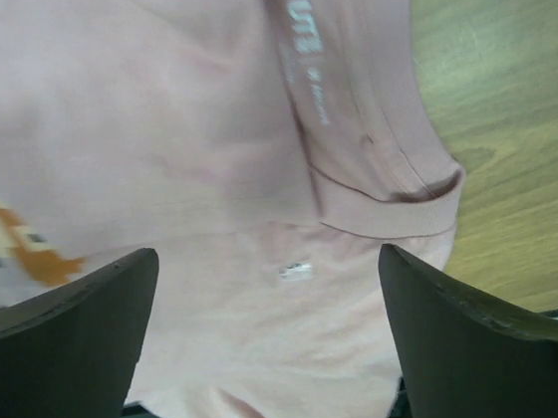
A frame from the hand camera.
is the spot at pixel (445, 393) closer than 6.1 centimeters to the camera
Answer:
Nope.
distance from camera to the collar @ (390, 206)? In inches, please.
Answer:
~7.8 inches.
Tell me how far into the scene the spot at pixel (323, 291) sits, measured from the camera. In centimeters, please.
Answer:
~23.7 centimeters.
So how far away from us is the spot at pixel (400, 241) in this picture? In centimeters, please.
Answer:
~20.6 centimeters.
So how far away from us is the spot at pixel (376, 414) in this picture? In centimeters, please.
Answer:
~31.1 centimeters.
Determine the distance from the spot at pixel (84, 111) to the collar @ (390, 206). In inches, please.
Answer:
~6.3 inches.
